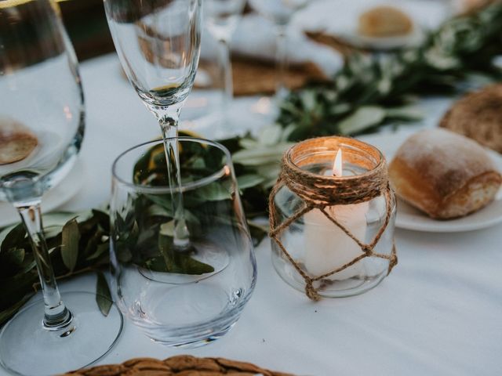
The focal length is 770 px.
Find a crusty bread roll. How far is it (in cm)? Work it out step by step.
Pixel: (444, 174)
Edge pixels: (391, 161), (499, 187)
Apparent size = √((499 − 391)² + (187 − 161)²) = 111 px
True size ≈ 8.3 cm
Distance = focal length × true size / apparent size = 770 × 8.3 / 111 = 57.6 cm
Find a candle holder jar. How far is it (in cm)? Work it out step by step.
Pixel: (333, 218)
Edge pixels: (332, 137), (333, 297)
Apparent size = √((333 − 332)² + (297 − 137)²) = 160 px
True size ≈ 10.6 cm
Distance = focal length × true size / apparent size = 770 × 10.6 / 160 = 51.0 cm
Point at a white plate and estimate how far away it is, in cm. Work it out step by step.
Pixel: (383, 41)
Edge pixels: (341, 39), (423, 38)
Apparent size = √((423 − 341)² + (39 − 38)²) = 82 px
True size ≈ 10.9 cm
Distance = focal length × true size / apparent size = 770 × 10.9 / 82 = 102.4 cm
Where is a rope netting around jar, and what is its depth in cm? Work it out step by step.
Pixel: (331, 197)
Edge pixels: (320, 297), (321, 137)
Apparent size = √((321 − 320)² + (297 − 137)²) = 160 px
True size ≈ 10.1 cm
Distance = focal length × true size / apparent size = 770 × 10.1 / 160 = 48.6 cm
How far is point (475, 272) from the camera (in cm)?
54.2
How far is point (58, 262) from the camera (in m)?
0.533
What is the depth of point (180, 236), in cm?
47.2
